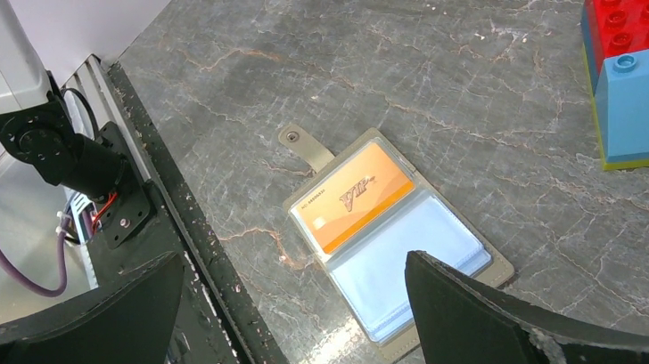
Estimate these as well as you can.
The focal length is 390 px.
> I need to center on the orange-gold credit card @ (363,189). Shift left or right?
That's right.
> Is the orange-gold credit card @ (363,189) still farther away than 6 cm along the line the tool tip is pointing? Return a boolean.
true
